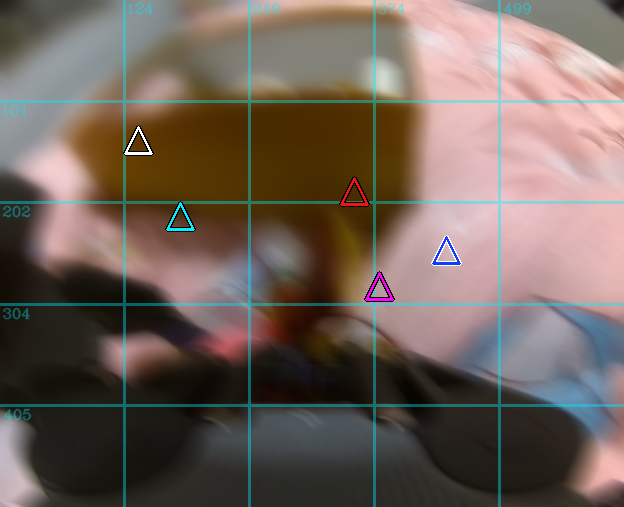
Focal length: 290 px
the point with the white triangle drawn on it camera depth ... 18 centimeters
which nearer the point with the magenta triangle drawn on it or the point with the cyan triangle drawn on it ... the point with the magenta triangle drawn on it
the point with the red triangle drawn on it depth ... 18 centimeters
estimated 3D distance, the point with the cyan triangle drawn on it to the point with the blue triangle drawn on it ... 23 centimeters
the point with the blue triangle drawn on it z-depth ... 12 centimeters
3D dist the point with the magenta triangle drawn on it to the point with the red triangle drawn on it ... 7 centimeters
